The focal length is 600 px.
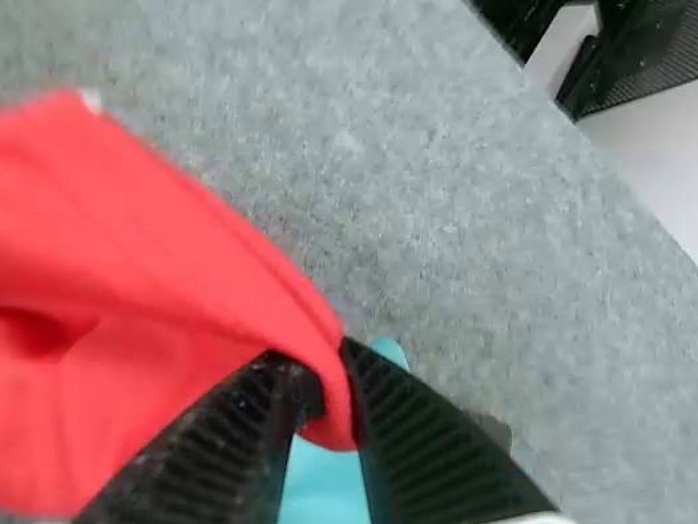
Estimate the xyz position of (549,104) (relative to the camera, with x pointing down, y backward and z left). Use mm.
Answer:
(-90, -344, -115)

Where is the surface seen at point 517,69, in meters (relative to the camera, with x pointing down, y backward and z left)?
(-0.107, -0.337, -0.094)

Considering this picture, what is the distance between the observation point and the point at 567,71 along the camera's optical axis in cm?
103.5

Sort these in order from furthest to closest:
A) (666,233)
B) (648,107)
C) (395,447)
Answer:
1. (648,107)
2. (666,233)
3. (395,447)

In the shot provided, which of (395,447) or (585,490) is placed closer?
(395,447)

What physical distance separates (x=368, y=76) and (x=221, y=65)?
72 millimetres

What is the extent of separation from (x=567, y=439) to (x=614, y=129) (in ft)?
2.458

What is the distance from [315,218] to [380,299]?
0.168 ft

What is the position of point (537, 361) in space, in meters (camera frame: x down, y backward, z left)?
(0.054, -0.328, -0.104)

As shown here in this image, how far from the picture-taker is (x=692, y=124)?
0.808m

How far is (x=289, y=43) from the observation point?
28.6cm

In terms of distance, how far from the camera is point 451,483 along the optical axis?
3.66 inches

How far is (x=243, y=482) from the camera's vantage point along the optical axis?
9.3 centimetres

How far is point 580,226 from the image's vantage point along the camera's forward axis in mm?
346

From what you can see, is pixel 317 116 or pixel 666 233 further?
pixel 666 233

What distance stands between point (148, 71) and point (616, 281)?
277mm

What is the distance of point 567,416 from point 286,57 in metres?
0.241

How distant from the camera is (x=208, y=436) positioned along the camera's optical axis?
10.3 centimetres

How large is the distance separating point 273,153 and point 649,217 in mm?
238

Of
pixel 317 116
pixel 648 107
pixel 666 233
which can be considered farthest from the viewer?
pixel 648 107

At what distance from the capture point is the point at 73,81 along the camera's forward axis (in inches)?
9.90

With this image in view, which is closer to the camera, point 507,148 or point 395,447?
point 395,447

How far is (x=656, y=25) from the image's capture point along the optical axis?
997 millimetres
